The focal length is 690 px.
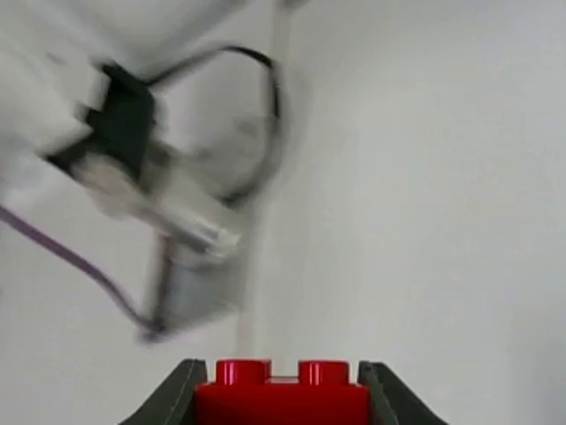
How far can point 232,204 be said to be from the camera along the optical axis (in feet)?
1.920

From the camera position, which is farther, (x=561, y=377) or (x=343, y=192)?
(x=343, y=192)

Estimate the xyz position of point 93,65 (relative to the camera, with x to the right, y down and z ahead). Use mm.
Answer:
(-133, -102, 495)

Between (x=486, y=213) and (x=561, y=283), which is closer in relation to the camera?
(x=561, y=283)

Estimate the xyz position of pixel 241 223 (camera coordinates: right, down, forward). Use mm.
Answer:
(-35, 10, 575)

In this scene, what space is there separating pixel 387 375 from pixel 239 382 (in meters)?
0.029

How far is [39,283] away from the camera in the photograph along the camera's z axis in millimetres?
826

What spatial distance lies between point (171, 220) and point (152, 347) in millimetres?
115

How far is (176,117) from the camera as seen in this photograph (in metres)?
0.766

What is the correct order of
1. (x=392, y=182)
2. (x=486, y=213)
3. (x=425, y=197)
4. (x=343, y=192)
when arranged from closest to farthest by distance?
(x=486, y=213)
(x=425, y=197)
(x=392, y=182)
(x=343, y=192)

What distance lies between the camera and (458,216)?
42.0cm

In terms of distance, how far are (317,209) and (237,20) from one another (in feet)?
1.104

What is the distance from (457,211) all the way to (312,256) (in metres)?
0.119

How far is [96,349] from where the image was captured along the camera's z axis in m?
0.649

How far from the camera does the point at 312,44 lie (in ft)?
2.129

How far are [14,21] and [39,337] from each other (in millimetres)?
413

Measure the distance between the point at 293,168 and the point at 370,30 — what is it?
13.5cm

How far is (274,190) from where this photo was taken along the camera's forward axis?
57.4 centimetres

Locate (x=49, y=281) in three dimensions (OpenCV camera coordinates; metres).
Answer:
(-0.275, 0.082, 0.807)

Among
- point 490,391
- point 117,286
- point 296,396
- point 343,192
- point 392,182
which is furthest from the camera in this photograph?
point 117,286

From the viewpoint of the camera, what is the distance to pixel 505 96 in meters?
0.442

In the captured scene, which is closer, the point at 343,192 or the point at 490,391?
the point at 490,391

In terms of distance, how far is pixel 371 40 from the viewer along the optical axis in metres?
0.583
